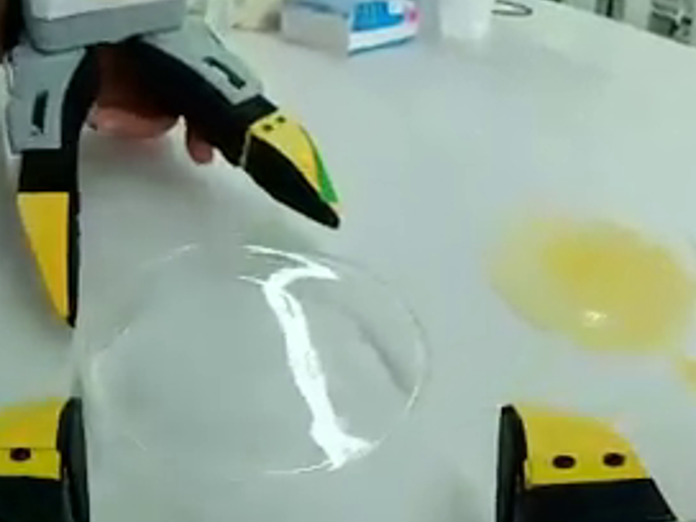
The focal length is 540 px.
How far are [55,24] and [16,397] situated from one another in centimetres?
14.6

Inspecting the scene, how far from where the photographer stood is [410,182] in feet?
0.986

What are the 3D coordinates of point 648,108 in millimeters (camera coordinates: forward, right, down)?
(469, 305, -136)

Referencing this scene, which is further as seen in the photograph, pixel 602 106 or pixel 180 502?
pixel 602 106

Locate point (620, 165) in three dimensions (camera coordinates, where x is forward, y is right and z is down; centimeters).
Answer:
(34.3, 19.2, -5.9)

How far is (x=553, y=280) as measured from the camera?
0.232 m

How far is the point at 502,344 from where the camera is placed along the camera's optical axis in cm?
19.7

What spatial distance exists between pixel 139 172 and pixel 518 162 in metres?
0.233

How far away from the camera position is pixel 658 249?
25.5 centimetres

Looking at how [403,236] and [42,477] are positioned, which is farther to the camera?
[403,236]

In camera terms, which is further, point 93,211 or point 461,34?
point 461,34

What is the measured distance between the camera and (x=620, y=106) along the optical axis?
0.462 meters

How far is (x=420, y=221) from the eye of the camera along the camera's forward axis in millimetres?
267

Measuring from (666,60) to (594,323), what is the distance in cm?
70.0

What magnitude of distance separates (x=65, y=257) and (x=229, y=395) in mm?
69

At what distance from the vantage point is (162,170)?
0.290m

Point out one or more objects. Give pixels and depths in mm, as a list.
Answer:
- lid (252,354): 183 mm
- filled dish (602,280): 232 mm

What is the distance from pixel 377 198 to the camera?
0.284 metres
